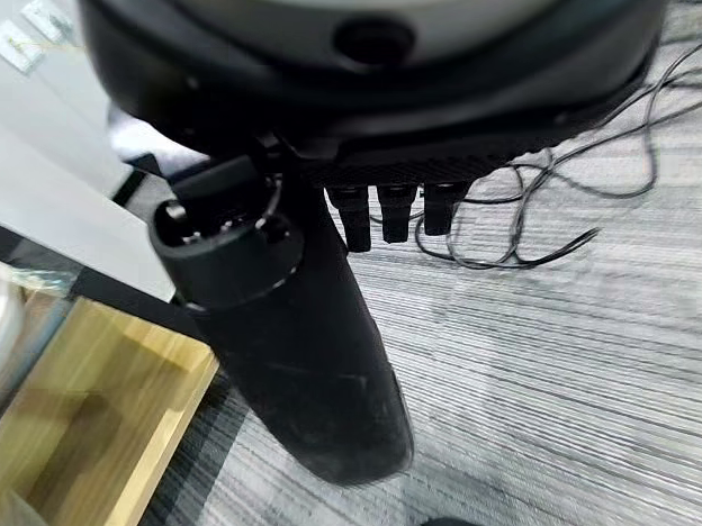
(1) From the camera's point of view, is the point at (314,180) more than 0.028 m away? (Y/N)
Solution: Y
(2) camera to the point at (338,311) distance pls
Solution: about 0.072 m
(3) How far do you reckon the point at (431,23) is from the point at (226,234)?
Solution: about 0.041 m
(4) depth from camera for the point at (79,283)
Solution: about 0.301 m
